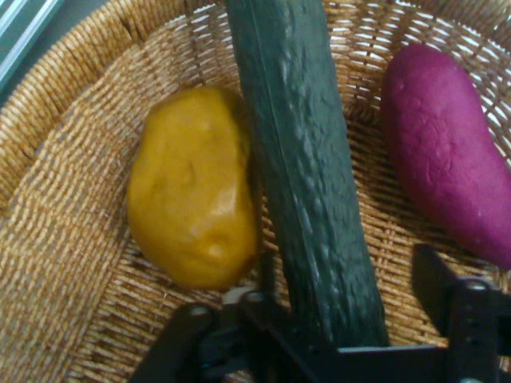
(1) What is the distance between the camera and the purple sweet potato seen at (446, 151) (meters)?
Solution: I'd say 0.208 meters.
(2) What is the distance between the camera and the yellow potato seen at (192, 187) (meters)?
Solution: I'd say 0.194 meters.
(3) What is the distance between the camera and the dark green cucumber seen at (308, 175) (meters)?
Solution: I'd say 0.176 meters.
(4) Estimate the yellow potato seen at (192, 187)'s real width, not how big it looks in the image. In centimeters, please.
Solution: About 5.2 centimeters.
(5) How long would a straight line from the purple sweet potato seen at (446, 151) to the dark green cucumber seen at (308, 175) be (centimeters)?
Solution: Best guess: 7.1 centimeters.
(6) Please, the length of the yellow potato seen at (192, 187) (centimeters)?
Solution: Probably 8.8 centimeters.
